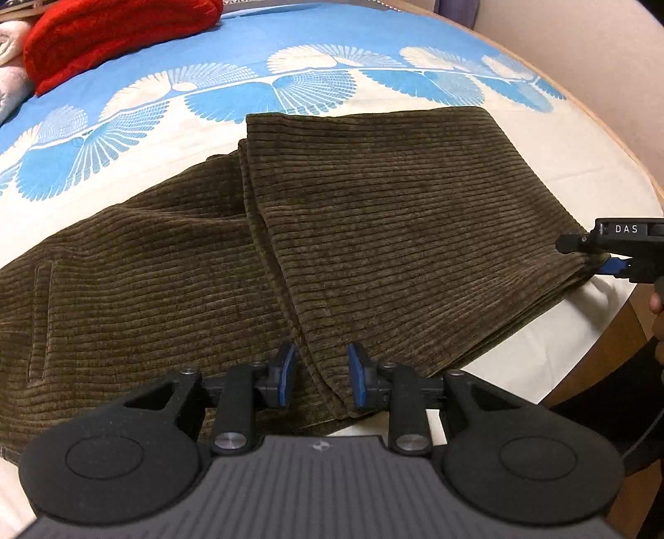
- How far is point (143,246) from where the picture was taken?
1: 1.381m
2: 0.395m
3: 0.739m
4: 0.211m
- 4: 0.211m
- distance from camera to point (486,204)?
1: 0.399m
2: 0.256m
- 2: 0.256m
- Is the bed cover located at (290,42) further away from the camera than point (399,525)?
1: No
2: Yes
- 2: Yes
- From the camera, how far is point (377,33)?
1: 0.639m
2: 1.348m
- 1: 0.639m
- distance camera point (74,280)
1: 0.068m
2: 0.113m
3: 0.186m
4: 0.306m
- 3: 0.186m
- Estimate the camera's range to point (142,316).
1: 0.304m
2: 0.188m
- 2: 0.188m
